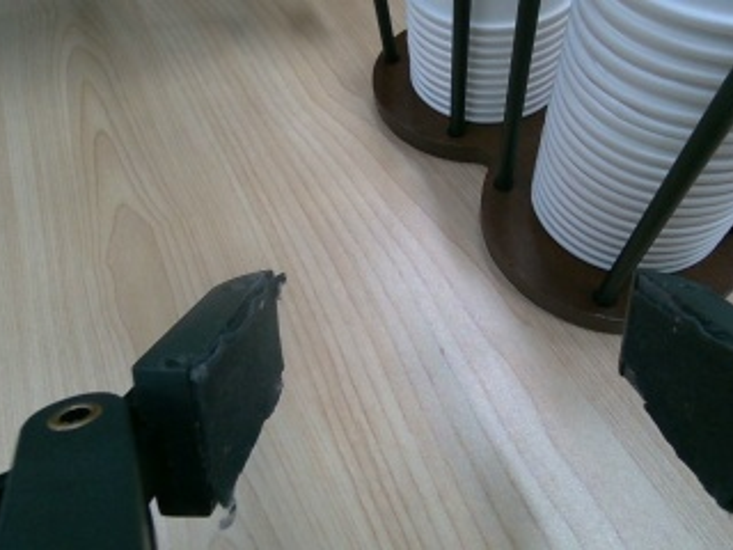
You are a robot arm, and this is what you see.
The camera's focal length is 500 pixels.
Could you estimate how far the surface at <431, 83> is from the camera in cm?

22.6 centimeters

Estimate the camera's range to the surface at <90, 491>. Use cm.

5.5 centimeters

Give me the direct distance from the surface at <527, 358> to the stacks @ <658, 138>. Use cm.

8.7 centimeters

